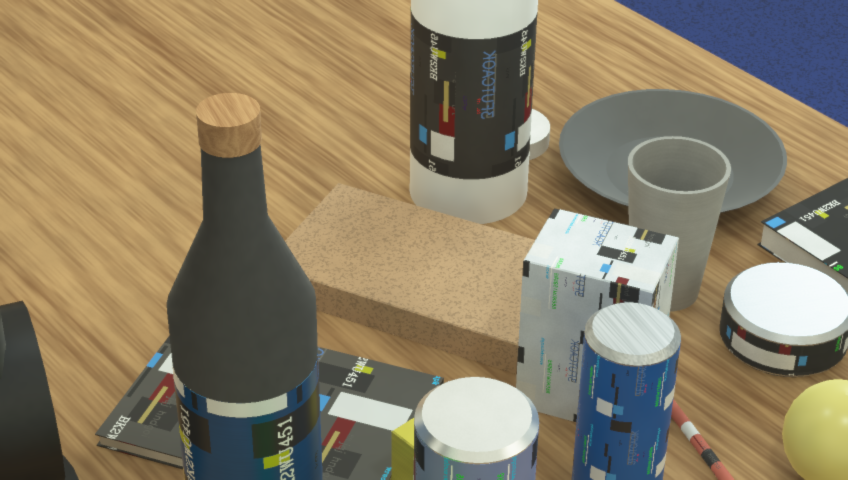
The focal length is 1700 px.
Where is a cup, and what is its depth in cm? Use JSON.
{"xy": [679, 207], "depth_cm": 109.5}
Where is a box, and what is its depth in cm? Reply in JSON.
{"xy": [576, 288], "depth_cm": 100.7}
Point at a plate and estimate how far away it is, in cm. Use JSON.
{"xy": [665, 113], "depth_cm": 133.4}
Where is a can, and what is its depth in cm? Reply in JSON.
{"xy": [785, 319], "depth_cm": 109.7}
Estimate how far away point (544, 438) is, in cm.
105.7
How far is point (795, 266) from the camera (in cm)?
114.3
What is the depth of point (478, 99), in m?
1.17
